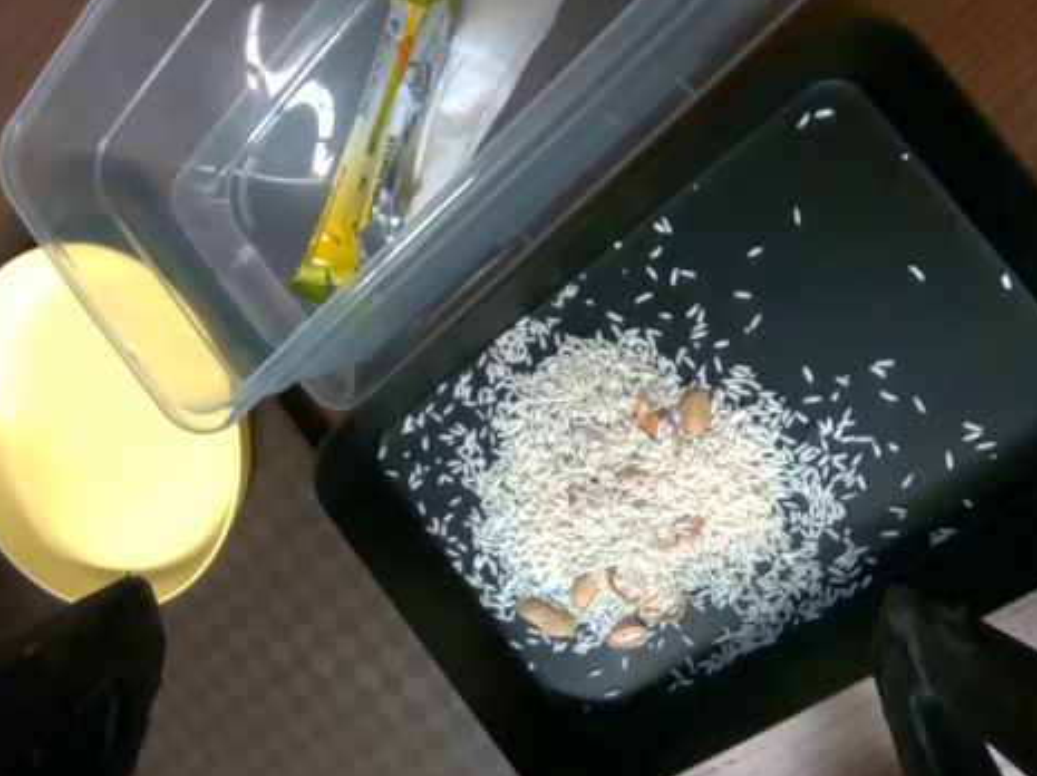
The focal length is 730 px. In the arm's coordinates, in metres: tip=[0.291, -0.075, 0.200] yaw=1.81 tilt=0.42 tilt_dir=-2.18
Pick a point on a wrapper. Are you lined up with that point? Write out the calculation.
Wrapper: at (378, 137)
Where the gripper would land: (657, 410)
Error right in the picture ~ -0.104 m
Error up in the picture ~ 0.105 m
Picture right, in the arm's axes = (cos(yaw), sin(yaw)) = (cos(1.81), sin(1.81)) = (-0.237, 0.972)
Picture up, in the arm's axes = (-sin(yaw), cos(yaw)) = (-0.972, -0.237)
Move = error right * picture right + error up * picture up = -0.104 * (-0.237, 0.972) + 0.105 * (-0.972, -0.237) = (-0.077, -0.126) m
Target = tip + move = (0.291, -0.075) + (-0.077, -0.126) = (0.214, -0.201) m
Length of the move = sqrt((-0.077)**2 + (-0.126)**2) = 0.148 m
Lined up (within 0.02 m)? 0.148 >= 0.02, so no
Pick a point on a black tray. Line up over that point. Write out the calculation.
Black tray: at (1009, 273)
Where the gripper would land: (657, 410)
Error right in the picture ~ 0.120 m
Error up in the picture ~ 0.054 m
Picture right, in the arm's axes = (cos(yaw), sin(yaw)) = (cos(1.81), sin(1.81)) = (-0.237, 0.972)
Picture up, in the arm's axes = (-sin(yaw), cos(yaw)) = (-0.972, -0.237)
Move = error right * picture right + error up * picture up = 0.120 * (-0.237, 0.972) + 0.054 * (-0.972, -0.237) = (-0.081, 0.104) m
Target = tip + move = (0.291, -0.075) + (-0.081, 0.104) = (0.210, 0.029) m
Length of the move = sqrt((-0.081)**2 + 0.104**2) = 0.132 m
Lined up already (within 0.02 m)? 0.132 >= 0.02, so no
